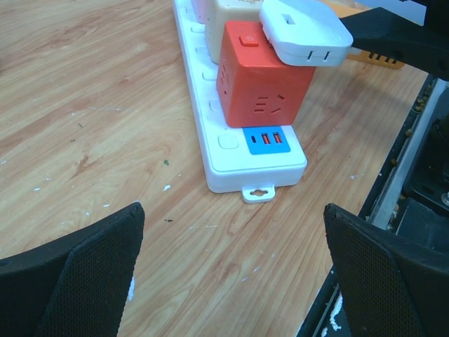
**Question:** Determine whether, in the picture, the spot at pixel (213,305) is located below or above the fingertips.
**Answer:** below

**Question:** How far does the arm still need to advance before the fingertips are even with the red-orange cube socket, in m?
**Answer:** 0.105 m

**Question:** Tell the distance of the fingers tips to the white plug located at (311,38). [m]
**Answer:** 0.129 m

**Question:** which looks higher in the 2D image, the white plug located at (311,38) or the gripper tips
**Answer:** the white plug located at (311,38)

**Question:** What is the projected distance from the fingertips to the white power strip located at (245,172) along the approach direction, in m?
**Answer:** 0.063 m

